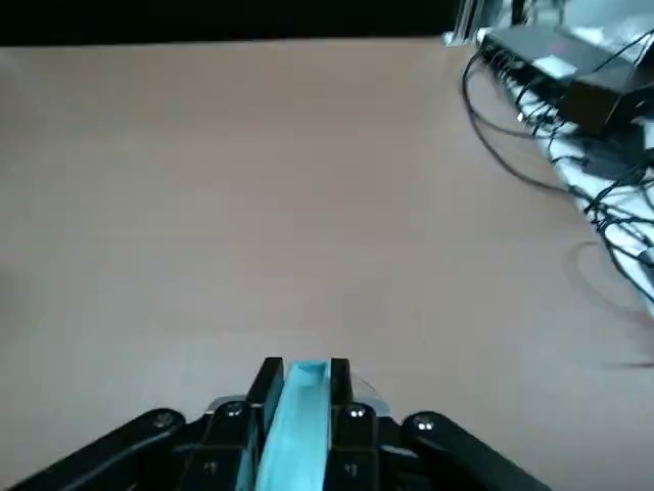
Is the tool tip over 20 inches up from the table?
no
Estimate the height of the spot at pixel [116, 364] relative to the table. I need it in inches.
0.0 inches
